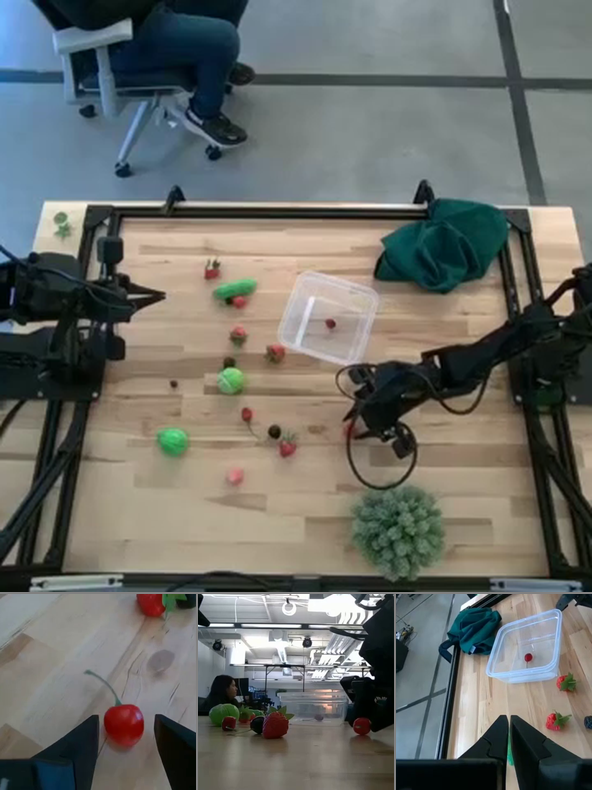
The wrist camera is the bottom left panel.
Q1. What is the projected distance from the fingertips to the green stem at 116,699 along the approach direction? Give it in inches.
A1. 0.7 inches

